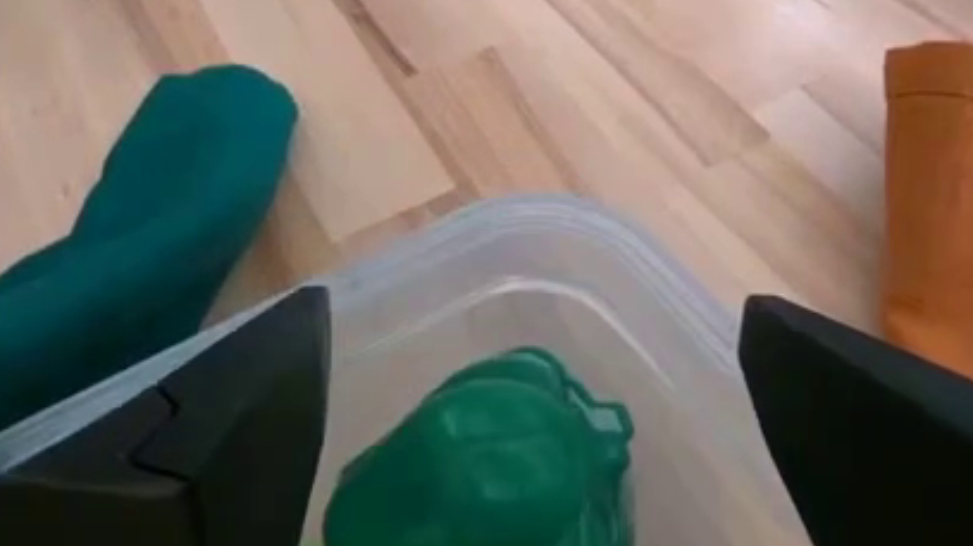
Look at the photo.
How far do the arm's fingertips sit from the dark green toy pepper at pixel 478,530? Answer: about 4.0cm
